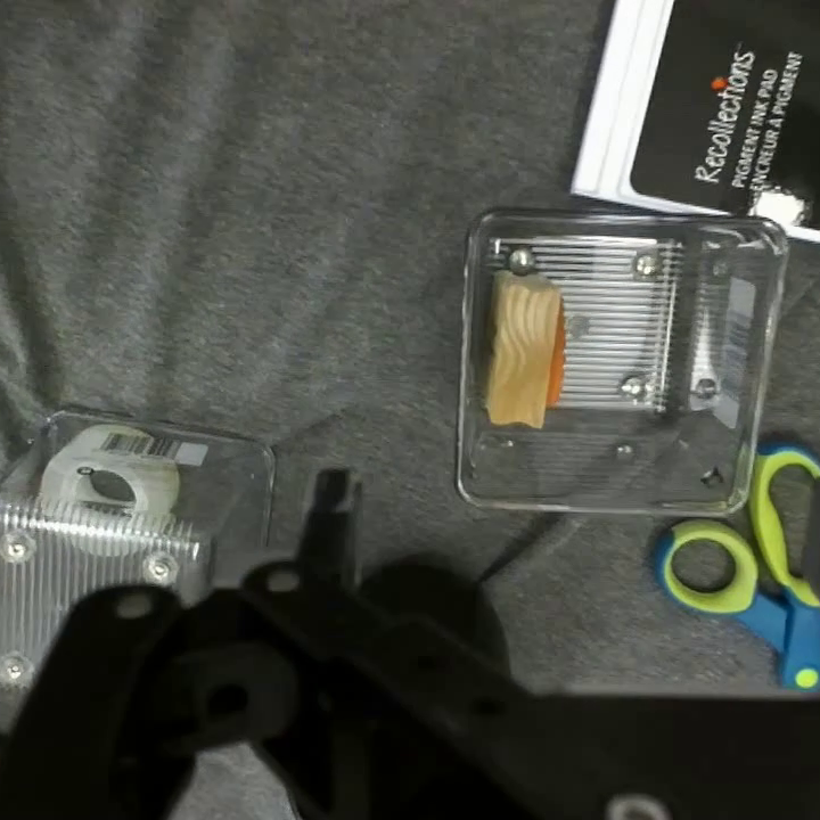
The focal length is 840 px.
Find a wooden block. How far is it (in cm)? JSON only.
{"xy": [530, 297], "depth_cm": 29.4}
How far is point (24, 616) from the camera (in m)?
0.309
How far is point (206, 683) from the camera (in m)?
0.111
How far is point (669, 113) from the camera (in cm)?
31.2
